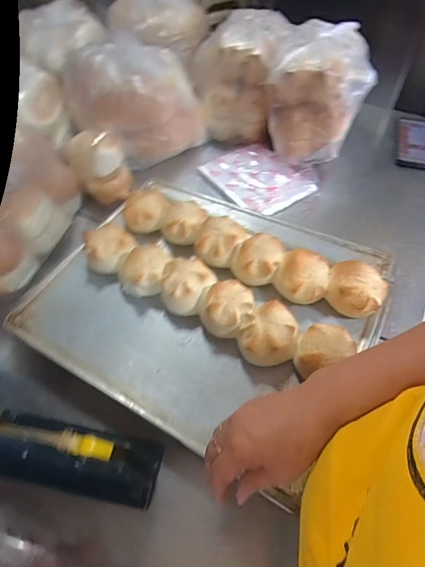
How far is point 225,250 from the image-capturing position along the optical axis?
1.730 ft

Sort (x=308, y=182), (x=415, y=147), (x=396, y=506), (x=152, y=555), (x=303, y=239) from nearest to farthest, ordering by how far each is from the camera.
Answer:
(x=396, y=506) → (x=152, y=555) → (x=303, y=239) → (x=308, y=182) → (x=415, y=147)

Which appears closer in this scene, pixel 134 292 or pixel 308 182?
pixel 134 292

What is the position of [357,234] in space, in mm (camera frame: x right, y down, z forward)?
(261, -88, 645)

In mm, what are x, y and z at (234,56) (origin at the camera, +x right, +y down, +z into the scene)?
(42, -437, 690)

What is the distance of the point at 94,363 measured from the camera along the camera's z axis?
0.477m

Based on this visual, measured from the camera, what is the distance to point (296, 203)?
0.667 metres

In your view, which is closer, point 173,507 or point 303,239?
point 173,507

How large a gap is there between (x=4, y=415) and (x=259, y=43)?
0.761 meters

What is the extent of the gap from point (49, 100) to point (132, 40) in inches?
7.66

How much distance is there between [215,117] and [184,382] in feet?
1.875

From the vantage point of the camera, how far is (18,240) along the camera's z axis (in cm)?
54.9

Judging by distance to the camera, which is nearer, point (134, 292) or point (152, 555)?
point (152, 555)

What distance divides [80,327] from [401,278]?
0.504 metres

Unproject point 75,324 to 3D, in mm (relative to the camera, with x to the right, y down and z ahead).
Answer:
(-197, 58, 515)

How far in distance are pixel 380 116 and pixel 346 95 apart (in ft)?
0.740

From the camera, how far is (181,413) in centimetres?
43.3

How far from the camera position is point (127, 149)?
697 millimetres

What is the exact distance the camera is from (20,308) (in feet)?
1.720

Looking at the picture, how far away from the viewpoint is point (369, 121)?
80.8 cm

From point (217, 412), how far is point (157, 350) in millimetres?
117

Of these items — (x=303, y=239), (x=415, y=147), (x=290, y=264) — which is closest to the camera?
(x=290, y=264)

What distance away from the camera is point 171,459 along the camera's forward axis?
1.421ft
